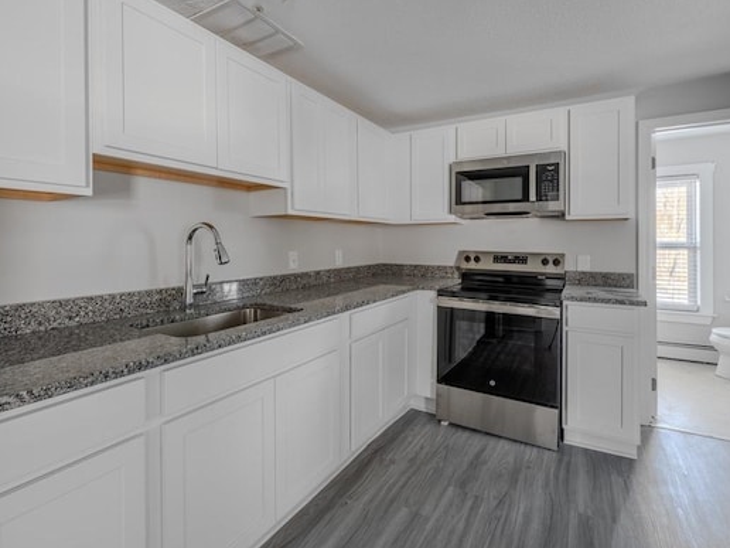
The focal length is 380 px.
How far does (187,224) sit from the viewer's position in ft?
6.57

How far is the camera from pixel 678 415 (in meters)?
2.81

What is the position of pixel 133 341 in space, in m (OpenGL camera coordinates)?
(-0.77, -0.22, -1.30)

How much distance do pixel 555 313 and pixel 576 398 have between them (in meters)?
0.55

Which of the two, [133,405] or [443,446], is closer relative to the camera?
[133,405]

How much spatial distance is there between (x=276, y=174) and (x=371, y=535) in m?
1.77

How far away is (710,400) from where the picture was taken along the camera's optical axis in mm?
3040

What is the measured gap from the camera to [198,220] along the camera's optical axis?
2052 mm

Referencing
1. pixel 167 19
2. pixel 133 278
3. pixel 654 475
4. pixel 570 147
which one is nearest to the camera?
pixel 167 19

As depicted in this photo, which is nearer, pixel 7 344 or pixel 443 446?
pixel 7 344

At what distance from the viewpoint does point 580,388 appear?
7.80ft

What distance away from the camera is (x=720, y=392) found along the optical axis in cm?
317

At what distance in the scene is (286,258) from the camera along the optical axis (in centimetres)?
263

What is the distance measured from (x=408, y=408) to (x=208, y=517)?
1.81 metres

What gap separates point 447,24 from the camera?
6.19 feet

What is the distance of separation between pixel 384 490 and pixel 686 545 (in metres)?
1.31

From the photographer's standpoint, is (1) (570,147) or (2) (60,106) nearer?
(2) (60,106)

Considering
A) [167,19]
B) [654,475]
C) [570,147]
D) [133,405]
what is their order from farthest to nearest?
1. [570,147]
2. [654,475]
3. [167,19]
4. [133,405]

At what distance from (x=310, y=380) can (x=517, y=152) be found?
215 centimetres

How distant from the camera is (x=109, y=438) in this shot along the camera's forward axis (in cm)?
107

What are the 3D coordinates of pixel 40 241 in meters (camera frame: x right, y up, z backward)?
(-1.23, 0.13, -1.48)

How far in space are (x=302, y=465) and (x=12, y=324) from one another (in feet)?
4.12

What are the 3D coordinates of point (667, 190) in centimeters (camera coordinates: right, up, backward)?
(328, 91, -406)
